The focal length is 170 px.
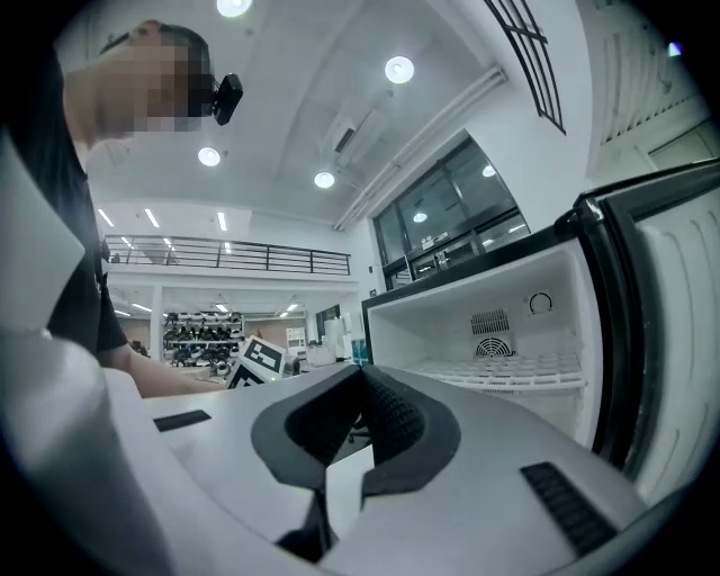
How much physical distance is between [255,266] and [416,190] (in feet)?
17.544

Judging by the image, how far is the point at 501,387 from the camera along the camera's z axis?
0.712ft

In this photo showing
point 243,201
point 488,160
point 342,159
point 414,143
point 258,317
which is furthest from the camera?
point 258,317

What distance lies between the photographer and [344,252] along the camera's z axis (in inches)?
263.64

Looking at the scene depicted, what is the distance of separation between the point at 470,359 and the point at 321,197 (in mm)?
6719

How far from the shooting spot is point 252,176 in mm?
4426

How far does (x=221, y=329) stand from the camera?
3.787m

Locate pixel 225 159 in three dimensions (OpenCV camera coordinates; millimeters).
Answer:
(-4010, -3727, 3586)

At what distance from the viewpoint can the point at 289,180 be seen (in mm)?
4952

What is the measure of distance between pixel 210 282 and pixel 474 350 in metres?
5.542

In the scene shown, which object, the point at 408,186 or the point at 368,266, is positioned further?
the point at 368,266

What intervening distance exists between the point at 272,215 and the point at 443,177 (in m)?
5.593

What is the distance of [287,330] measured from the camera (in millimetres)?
8857

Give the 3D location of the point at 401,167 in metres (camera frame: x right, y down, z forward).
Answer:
(1.162, -3.323, 4.210)

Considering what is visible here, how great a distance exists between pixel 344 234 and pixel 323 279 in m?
2.460

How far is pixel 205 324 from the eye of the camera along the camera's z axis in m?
3.570

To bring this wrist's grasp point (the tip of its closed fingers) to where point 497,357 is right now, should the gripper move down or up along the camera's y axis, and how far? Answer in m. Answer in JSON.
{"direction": "down", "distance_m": 0.136}

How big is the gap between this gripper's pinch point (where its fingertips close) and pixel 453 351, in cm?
48.4

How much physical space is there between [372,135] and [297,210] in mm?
3925

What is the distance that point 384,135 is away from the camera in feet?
12.180

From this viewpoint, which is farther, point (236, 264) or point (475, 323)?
point (236, 264)

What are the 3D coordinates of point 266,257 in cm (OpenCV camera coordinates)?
(-293.1, -84.1, 488.3)

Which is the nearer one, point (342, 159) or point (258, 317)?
point (342, 159)

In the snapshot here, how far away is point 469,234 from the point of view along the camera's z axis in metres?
3.281

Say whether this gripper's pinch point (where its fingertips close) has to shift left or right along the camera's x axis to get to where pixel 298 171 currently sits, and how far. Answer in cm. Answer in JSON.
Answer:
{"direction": "left", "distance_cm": 196.8}

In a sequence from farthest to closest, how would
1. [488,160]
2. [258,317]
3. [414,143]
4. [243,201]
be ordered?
1. [258,317]
2. [243,201]
3. [414,143]
4. [488,160]

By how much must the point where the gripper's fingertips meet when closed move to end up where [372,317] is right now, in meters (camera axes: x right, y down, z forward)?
(0.042, 0.039, 0.348)
